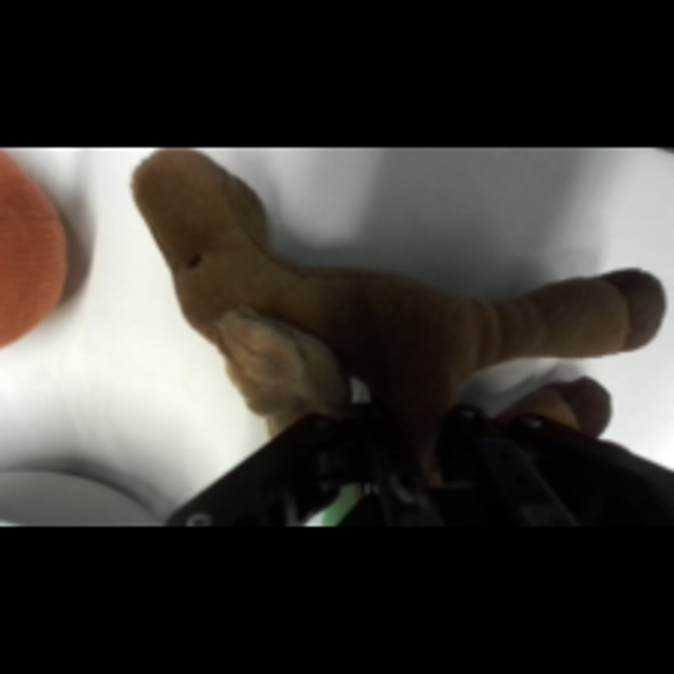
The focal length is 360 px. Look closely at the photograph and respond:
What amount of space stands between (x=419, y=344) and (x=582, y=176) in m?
0.117

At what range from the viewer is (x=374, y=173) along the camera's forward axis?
16.2 cm

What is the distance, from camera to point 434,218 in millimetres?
167

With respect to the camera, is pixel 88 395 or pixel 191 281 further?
pixel 88 395

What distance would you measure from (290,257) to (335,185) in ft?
0.125

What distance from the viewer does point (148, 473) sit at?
0.196 m

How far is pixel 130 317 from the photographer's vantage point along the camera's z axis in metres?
0.177

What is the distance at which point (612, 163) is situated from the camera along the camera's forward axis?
162 millimetres

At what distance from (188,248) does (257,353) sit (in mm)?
43

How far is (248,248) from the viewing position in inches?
4.86

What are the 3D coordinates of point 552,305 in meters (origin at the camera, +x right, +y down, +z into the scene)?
(0.077, -0.013, 0.131)

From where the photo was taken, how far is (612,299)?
0.423ft

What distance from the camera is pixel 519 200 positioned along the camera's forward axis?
0.165 m

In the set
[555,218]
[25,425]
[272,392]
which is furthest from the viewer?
[25,425]

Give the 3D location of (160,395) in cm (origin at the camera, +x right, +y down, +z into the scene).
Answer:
(-9.1, 2.8, 18.7)

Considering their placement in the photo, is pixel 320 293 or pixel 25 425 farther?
pixel 25 425

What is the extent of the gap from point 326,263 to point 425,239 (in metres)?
0.047

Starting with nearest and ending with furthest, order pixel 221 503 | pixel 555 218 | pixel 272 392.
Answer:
1. pixel 221 503
2. pixel 272 392
3. pixel 555 218

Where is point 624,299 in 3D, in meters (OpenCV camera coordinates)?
(0.102, -0.015, 0.130)

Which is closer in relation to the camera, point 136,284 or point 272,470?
point 272,470

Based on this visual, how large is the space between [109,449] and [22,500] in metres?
0.047

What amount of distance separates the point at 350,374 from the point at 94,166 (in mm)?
147

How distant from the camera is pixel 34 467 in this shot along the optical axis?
0.640 feet
